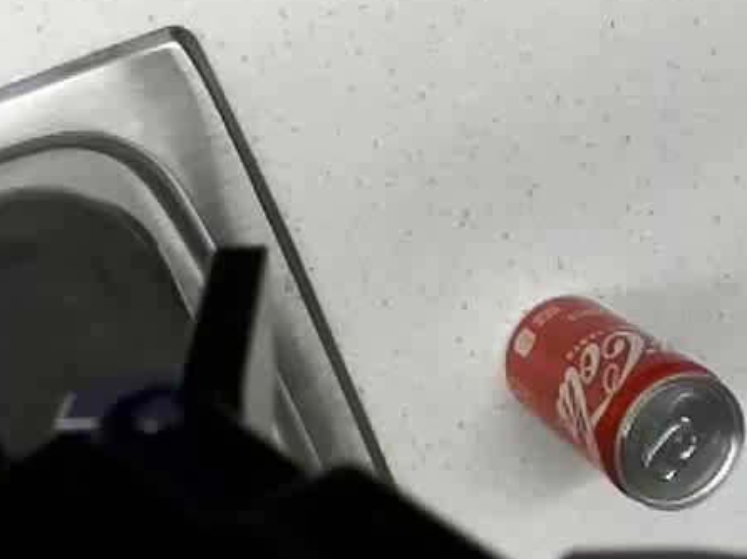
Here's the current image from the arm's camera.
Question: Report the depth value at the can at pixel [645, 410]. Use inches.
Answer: 17.6 in

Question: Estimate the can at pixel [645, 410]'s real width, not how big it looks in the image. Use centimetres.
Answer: 5.2 cm

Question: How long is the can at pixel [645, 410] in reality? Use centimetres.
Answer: 10.9 cm

